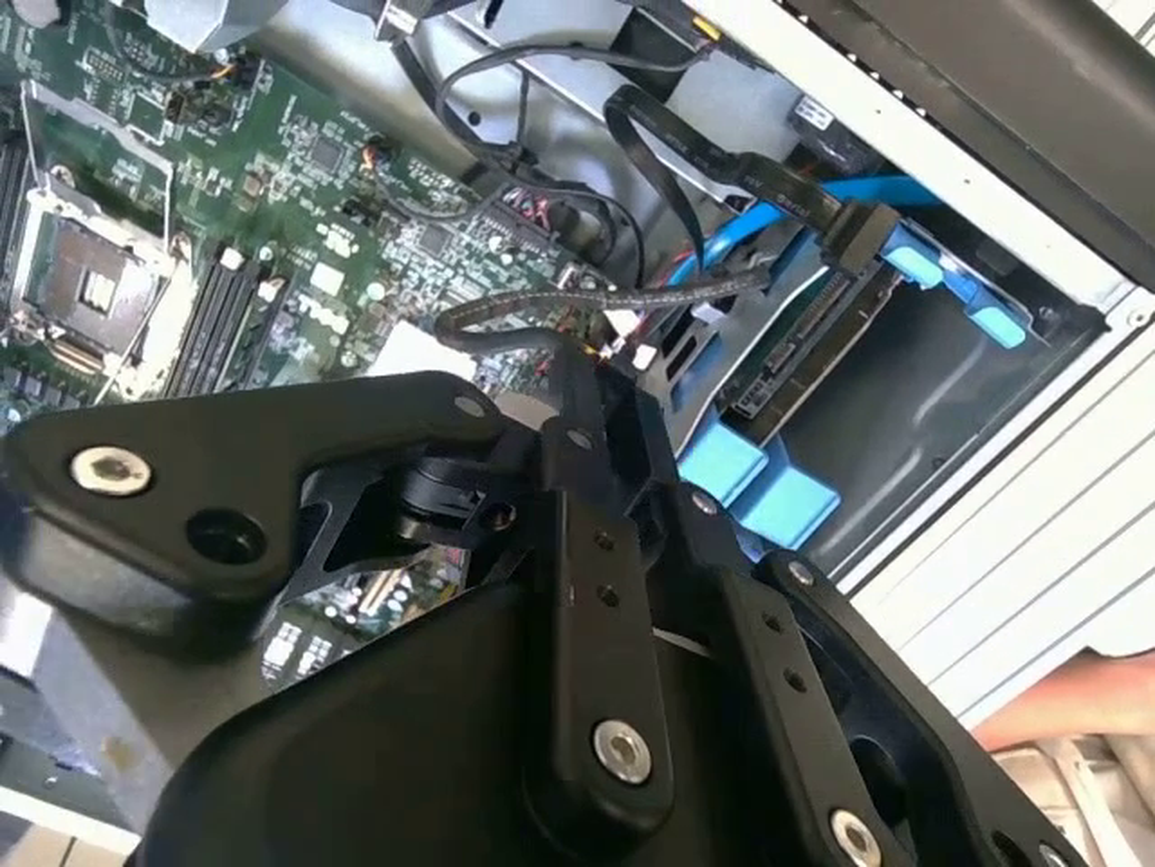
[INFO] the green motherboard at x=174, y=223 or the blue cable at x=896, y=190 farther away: the green motherboard
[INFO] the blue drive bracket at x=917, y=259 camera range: 18.7 cm
